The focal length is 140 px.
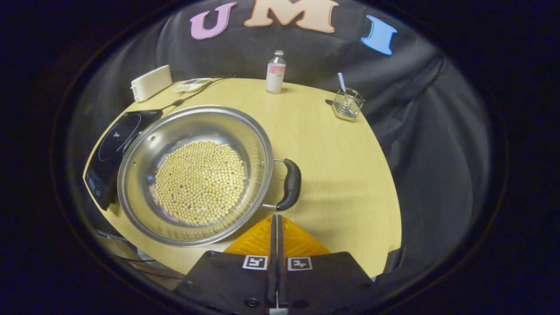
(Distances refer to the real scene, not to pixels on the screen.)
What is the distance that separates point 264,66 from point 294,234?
27.49 inches

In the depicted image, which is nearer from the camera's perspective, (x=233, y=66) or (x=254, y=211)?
(x=254, y=211)

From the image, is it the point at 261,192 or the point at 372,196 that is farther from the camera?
the point at 372,196

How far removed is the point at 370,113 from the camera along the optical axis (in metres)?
0.62

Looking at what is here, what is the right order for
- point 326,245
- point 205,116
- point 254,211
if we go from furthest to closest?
1. point 205,116
2. point 326,245
3. point 254,211

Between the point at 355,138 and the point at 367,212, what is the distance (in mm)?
250

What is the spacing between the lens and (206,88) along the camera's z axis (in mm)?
466

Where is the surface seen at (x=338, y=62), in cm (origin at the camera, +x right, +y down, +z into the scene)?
(25.1, -48.6, 43.0)

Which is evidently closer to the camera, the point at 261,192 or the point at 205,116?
the point at 261,192

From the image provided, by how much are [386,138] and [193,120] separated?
0.98 m

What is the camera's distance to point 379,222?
0.21 m

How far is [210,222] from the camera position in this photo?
6.90 inches

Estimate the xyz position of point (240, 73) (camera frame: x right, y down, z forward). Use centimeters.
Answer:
(-19.8, -49.2, 54.7)

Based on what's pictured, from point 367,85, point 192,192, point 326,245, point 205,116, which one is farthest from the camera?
point 367,85

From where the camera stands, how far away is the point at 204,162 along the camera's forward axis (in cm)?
24.1

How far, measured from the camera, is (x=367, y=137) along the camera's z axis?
1.267 feet

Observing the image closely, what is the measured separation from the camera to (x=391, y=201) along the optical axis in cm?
24.4

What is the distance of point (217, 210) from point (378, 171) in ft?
1.21

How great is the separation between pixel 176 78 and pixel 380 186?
109.8cm

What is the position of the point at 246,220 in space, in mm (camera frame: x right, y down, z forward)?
(-37, 72, 136)

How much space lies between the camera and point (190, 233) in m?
0.14

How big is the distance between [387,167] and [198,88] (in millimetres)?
750

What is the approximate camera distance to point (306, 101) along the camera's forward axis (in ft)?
1.55
